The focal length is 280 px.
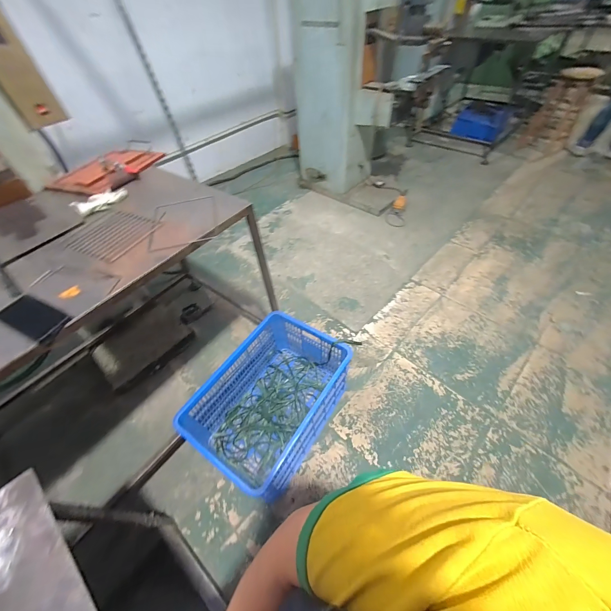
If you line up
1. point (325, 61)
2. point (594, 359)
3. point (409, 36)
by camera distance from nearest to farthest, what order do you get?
point (594, 359), point (409, 36), point (325, 61)

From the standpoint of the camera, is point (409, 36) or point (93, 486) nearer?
point (93, 486)

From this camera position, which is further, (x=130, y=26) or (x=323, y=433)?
(x=130, y=26)

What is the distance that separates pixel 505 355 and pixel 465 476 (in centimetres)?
60.5

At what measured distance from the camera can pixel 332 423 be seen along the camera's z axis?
1200 mm

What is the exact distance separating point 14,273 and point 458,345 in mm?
1704

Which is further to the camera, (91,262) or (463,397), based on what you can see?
(463,397)

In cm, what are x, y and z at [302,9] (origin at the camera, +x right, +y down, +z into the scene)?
(-1.7, -171.3, 159.9)

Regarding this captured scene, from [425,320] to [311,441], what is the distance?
86.8 cm

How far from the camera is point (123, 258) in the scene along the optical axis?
0.730 meters

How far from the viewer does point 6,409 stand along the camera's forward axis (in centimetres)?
126.6

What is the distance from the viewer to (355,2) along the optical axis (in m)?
1.466

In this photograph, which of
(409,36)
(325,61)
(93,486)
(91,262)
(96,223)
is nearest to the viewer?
(91,262)

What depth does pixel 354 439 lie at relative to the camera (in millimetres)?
1150

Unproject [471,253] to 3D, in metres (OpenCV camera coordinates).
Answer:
(1.020, -0.321, 1.698)

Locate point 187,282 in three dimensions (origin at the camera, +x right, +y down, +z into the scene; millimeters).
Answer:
(-742, -144, 1731)

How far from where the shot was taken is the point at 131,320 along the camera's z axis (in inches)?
59.56

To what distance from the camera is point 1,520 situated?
45.3cm

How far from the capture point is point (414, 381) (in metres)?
1.285

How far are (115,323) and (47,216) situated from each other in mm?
704

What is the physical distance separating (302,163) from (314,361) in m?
1.766

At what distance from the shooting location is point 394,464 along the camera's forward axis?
1.079 metres

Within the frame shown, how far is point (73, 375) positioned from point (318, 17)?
7.848 ft
